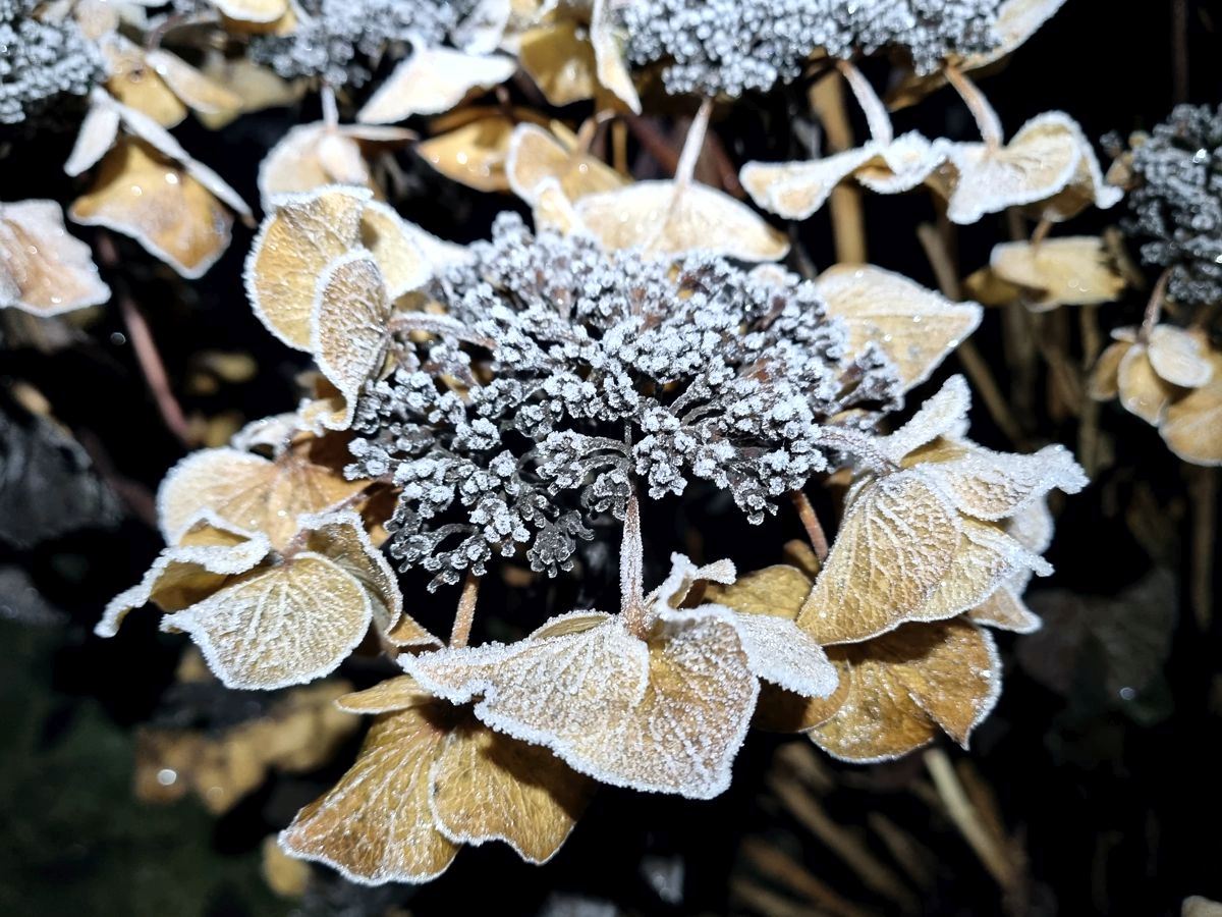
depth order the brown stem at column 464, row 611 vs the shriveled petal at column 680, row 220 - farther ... The shriveled petal.
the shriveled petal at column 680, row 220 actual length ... 34 millimetres.
